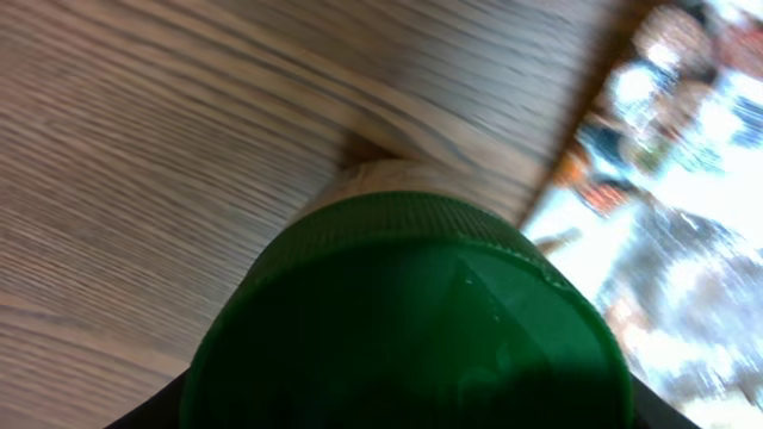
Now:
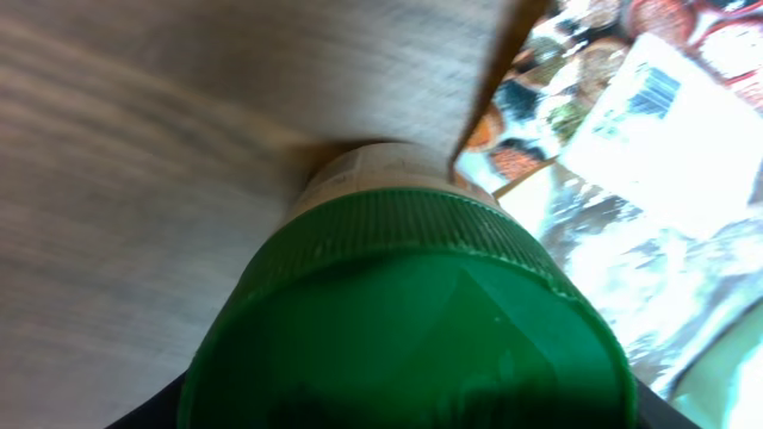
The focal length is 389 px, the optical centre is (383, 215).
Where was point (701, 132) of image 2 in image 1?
out of view
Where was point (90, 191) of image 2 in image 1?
[322, 166]
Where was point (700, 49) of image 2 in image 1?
out of view
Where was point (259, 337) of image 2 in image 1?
on the gripper
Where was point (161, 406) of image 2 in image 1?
on the gripper
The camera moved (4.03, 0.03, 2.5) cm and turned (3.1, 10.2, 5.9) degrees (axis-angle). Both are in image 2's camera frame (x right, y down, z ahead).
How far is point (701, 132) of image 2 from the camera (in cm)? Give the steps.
In image 1: out of view, so can't triangulate
Depth ≈ 10.6 cm
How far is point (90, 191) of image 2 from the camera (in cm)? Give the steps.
In image 1: (322, 166)
Lens distortion: small
Corrected for the turn = (322, 166) rotated by (-3.1, -10.2, -5.9) degrees = (245, 196)
Shift in x = 245 − 90 = 155 px
Pixels from centre = 245 − 383 = -138 px
Depth = (focal length × move right − pixels from centre × move ahead) / shift = (389 × 4.03 − (-138) × 2.5) / 155 = (1567.67 − (-345)) / 155 = 1912.67 / 155 = 12.3 cm
